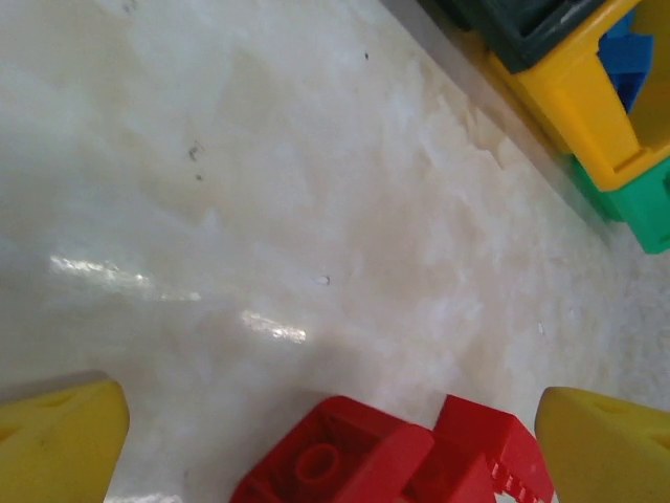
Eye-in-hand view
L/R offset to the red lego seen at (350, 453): 0.005 m right
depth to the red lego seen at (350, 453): 0.118 m
